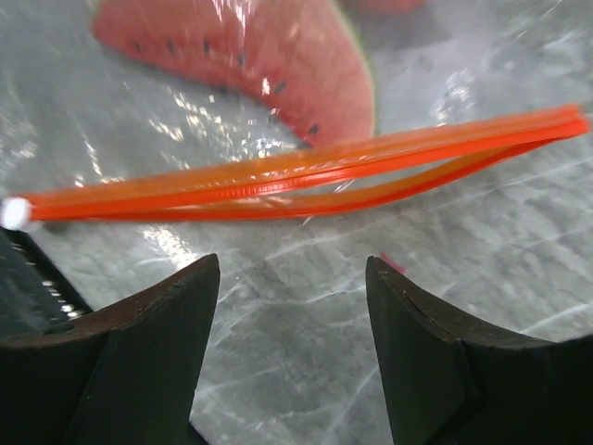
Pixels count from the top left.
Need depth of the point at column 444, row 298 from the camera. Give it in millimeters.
193 millimeters

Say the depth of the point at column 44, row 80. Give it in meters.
0.19 meters

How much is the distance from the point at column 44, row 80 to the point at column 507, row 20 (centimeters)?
25 centimeters

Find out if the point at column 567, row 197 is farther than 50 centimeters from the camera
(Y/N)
N

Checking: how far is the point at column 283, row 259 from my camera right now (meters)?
0.19 meters

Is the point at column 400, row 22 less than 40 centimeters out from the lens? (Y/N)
Y

